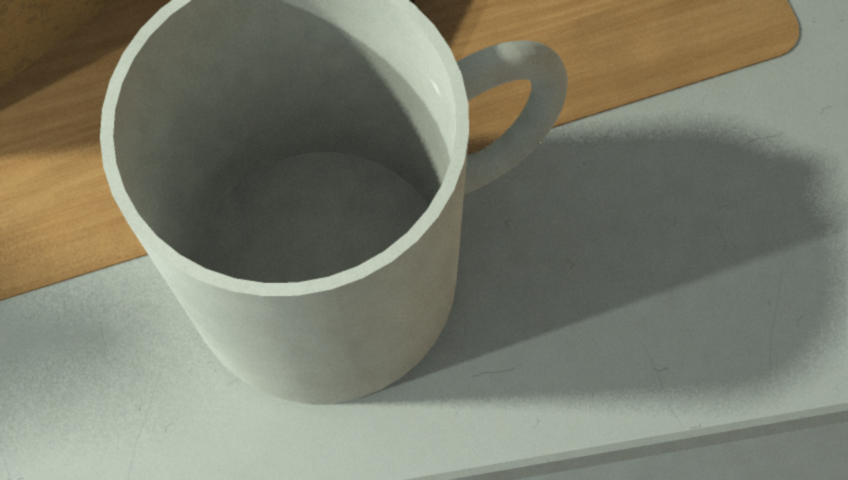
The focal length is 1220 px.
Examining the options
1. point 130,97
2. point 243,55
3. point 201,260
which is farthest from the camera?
point 201,260

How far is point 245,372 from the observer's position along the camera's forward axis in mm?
354

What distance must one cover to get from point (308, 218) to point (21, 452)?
11.2cm

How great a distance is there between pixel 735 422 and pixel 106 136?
0.676 feet

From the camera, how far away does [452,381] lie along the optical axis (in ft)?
1.228

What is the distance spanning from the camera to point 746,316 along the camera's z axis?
0.381 meters

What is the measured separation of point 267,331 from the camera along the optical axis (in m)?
0.295

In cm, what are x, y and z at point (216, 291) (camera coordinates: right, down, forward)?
(-4.6, 1.1, 27.1)

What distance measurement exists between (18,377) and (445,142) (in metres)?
0.157

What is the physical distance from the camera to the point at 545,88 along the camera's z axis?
1.062ft

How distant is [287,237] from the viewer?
38.4cm

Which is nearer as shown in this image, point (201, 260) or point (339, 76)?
point (339, 76)

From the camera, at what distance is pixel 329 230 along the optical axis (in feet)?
1.264

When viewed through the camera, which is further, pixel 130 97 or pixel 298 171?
pixel 298 171

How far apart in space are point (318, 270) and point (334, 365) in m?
0.058

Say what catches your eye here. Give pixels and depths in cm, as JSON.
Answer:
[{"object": "mug", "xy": [310, 177], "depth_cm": 39.1}]

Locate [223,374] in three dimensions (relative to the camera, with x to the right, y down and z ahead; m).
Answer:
(-0.062, 0.041, 0.375)

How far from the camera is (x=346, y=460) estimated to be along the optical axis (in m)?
0.366
